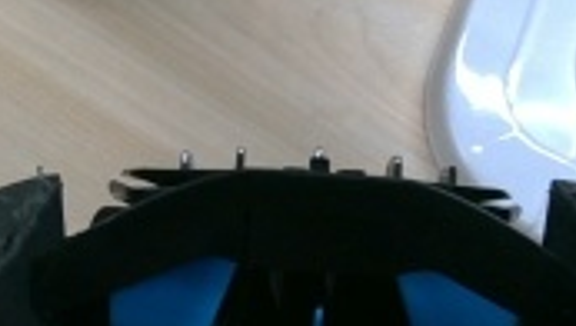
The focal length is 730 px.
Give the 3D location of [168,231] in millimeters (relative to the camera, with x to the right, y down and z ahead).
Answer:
(-13, 7, 78)

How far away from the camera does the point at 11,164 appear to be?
20.0 centimetres

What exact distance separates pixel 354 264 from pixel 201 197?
0.018 metres

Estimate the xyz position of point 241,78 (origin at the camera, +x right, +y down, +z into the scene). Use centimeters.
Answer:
(-1.4, -2.4, 21.0)

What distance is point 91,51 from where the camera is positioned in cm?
20.9

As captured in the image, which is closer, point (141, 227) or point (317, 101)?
point (141, 227)

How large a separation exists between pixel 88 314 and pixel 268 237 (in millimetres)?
24

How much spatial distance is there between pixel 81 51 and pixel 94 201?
0.045m

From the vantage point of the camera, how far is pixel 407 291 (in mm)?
84

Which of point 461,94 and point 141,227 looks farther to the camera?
point 461,94

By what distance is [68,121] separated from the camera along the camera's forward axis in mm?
204

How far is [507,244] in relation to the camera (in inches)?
3.13

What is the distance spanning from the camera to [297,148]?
0.206 meters

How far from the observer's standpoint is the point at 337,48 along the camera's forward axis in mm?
213

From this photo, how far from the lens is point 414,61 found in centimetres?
21.4

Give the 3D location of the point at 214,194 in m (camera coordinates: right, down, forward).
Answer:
(-0.008, 0.003, 0.077)

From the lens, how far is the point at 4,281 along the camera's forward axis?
7.2cm

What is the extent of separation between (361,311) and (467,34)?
0.442ft
